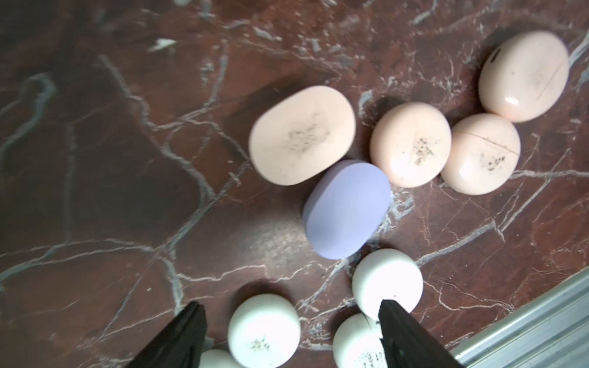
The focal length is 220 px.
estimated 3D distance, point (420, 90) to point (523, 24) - 8.0 centimetres
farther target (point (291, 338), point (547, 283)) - Point (547, 283)
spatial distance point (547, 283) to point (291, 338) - 23.1 centimetres
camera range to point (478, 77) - 15.2 centimetres
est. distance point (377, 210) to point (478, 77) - 11.3 centimetres
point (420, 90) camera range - 14.8 centimetres
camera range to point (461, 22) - 14.3 centimetres
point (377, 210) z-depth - 13.3 centimetres
